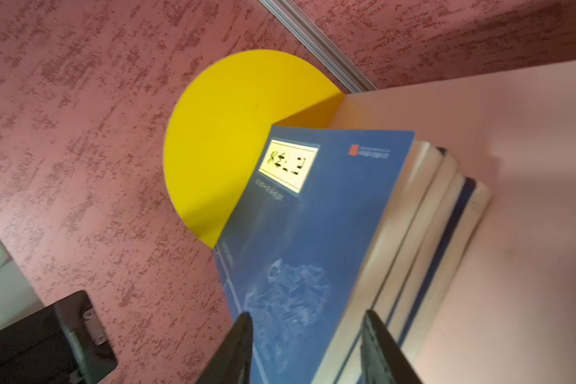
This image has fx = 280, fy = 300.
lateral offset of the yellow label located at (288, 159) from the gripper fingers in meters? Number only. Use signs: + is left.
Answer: 0.008
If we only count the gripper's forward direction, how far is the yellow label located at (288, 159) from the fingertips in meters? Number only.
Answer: 0.135
